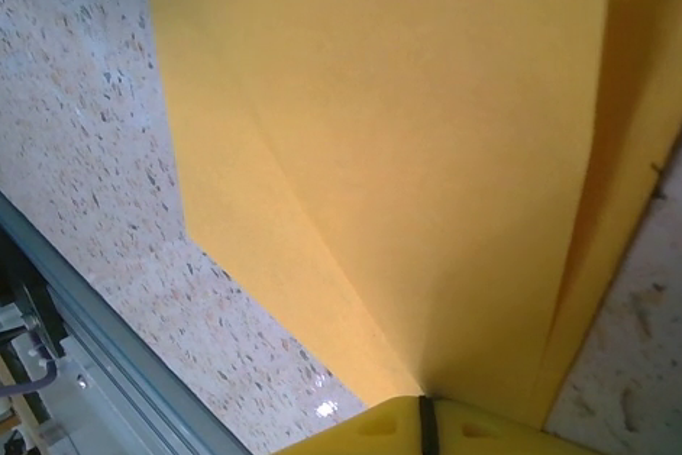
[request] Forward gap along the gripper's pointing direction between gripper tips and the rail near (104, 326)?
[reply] 6.1 in or so.
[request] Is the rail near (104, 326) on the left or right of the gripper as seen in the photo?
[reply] It's left for the rail near (104, 326).
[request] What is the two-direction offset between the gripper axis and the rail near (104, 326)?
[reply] You'd move 6.3 in to the left and 3.9 in down.
